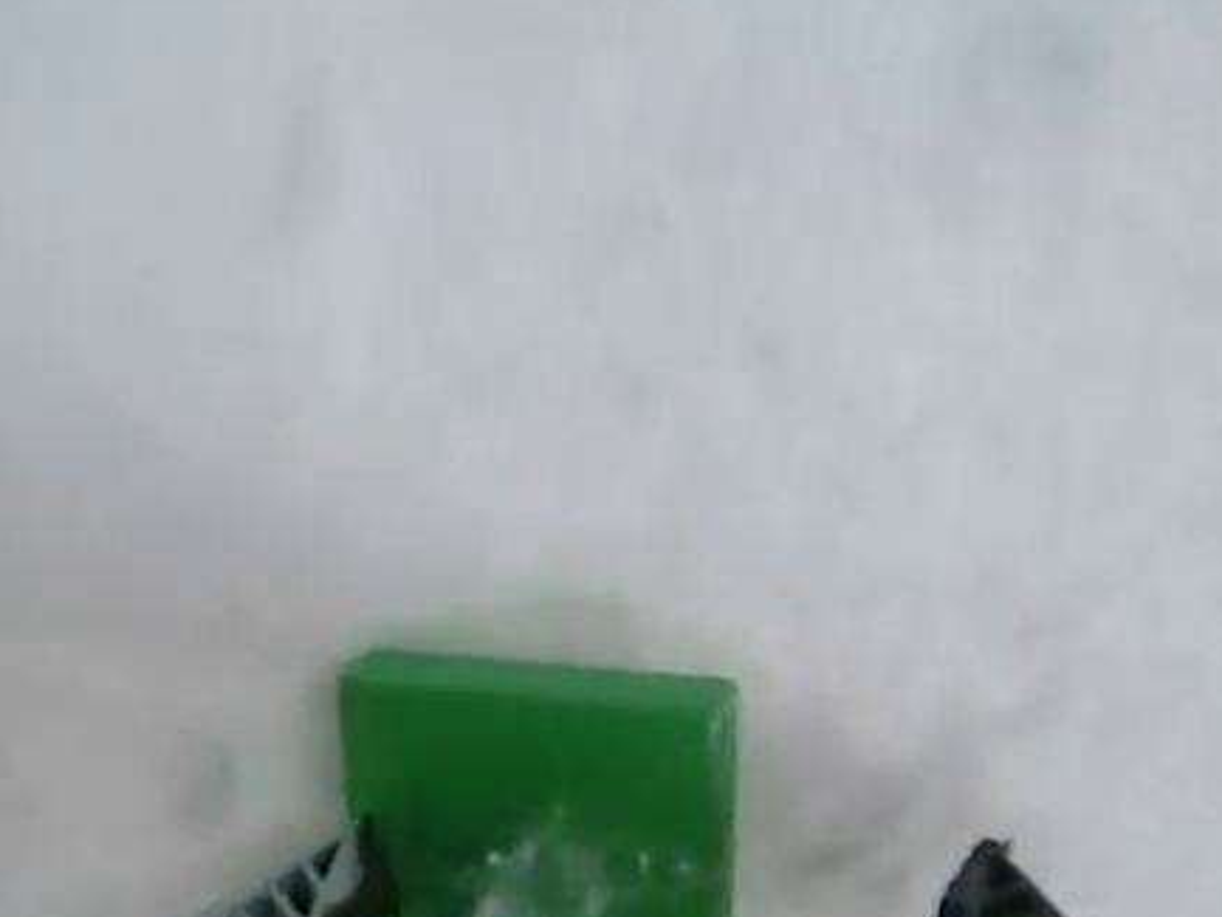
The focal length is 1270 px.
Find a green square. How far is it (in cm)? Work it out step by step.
Pixel: (540, 856)
Edge pixels: (390, 848), (731, 871)
Size in the image = sqrt((731 - 390)^2 + (871 - 848)^2) = 342 px
Physical size ≈ 3.1 cm
Distance = focal length * physical size / size in the image = 1270 * 3.1 / 342 = 11.5 cm
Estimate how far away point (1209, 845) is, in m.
0.12
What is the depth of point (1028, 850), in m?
0.12
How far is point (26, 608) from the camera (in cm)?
11.9
